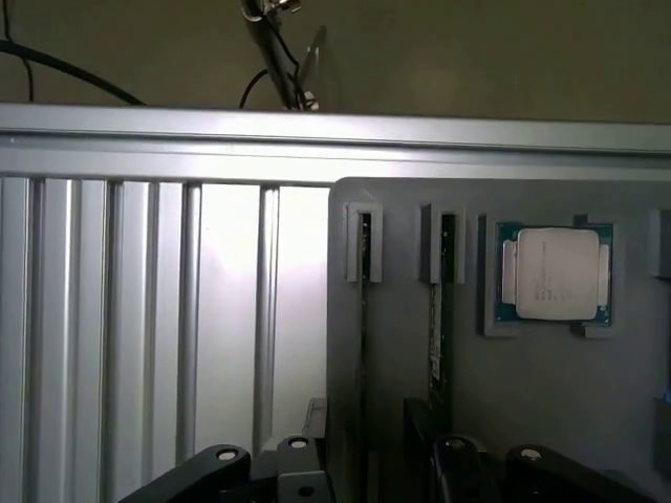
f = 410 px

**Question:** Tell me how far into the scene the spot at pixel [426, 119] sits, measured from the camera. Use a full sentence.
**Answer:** The camera is separated from the spot at pixel [426, 119] by 209mm.

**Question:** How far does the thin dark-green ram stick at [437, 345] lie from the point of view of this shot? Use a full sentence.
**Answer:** The distance from the camera to the thin dark-green ram stick at [437, 345] is 192mm.

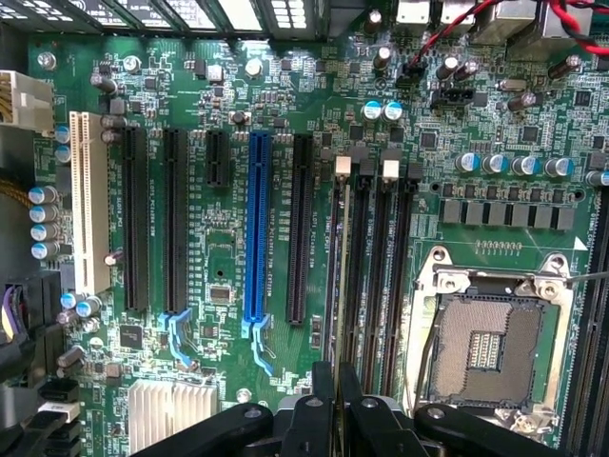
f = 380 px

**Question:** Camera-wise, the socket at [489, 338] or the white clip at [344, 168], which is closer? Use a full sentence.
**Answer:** Looking at the socket at [489, 338] and the white clip at [344, 168], the camera sits closer to the white clip.

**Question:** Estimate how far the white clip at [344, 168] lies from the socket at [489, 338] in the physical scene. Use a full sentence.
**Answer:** The socket at [489, 338] and the white clip at [344, 168] are 113mm apart.

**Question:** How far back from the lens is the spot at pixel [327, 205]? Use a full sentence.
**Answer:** By my estimate, the spot at pixel [327, 205] is 182mm from the camera.

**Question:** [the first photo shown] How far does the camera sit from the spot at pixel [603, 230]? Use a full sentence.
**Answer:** The camera's distance to the spot at pixel [603, 230] comes out to 190mm.

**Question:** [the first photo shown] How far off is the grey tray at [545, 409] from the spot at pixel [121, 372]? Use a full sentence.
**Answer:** The segment joining the spot at pixel [121, 372] and the grey tray at [545, 409] has a length of 217mm.

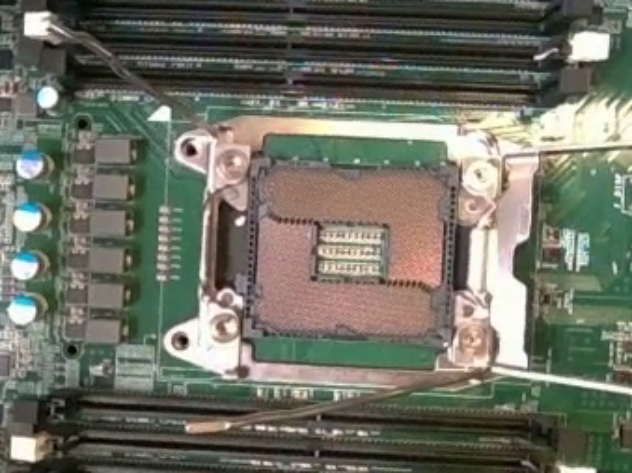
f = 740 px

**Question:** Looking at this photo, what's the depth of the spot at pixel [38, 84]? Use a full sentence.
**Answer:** The range from the camera to the spot at pixel [38, 84] is 211mm.

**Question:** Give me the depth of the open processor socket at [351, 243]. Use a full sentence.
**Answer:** The open processor socket at [351, 243] appears at a camera distance of 215mm.

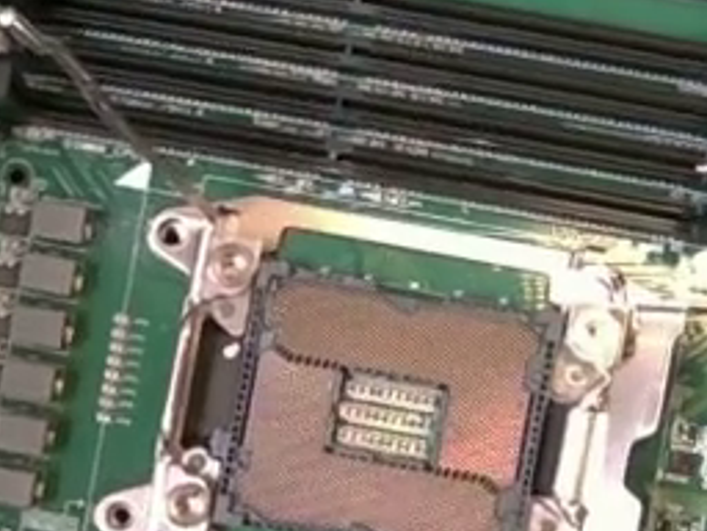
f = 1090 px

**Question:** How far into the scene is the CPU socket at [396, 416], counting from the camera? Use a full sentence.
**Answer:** In this image, the depth of the CPU socket at [396, 416] is roughly 213mm.

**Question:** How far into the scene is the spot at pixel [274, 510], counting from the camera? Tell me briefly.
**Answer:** The spot at pixel [274, 510] is at a depth of 207mm.

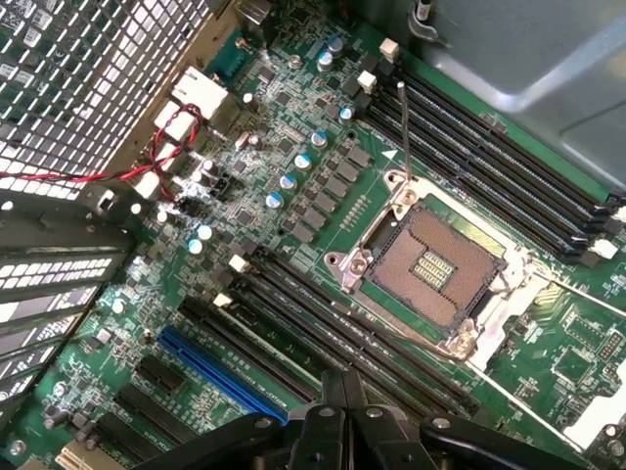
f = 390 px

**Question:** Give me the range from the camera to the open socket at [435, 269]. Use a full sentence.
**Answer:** The camera is separated from the open socket at [435, 269] by 211mm.

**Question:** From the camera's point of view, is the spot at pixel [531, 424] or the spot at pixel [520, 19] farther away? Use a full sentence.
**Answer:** Of the spot at pixel [520, 19] and the spot at pixel [531, 424], the more distant from the viewpoint is the spot at pixel [531, 424].

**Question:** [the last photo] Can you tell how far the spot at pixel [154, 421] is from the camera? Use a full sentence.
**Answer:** The spot at pixel [154, 421] lies at roughly 209mm from the camera.

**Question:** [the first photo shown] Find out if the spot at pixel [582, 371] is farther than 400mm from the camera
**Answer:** no

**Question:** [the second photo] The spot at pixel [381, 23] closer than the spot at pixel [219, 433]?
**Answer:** no

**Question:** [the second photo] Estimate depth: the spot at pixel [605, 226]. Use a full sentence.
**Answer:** The estimated depth of the spot at pixel [605, 226] from the camera is 170mm.

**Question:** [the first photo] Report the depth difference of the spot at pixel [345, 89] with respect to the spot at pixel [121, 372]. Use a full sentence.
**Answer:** The difference in camera distance, the spot at pixel [345, 89] minus the spot at pixel [121, 372], is 854mm.

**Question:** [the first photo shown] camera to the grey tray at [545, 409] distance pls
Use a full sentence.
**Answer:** The grey tray at [545, 409] lies at roughly 202mm from the camera.

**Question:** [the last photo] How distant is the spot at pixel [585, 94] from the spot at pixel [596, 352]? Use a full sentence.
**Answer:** Going straight from the spot at pixel [596, 352] to the spot at pixel [585, 94] covers 137mm.

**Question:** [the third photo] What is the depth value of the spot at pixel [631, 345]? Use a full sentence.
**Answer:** From the lens, the spot at pixel [631, 345] is about 217mm away.

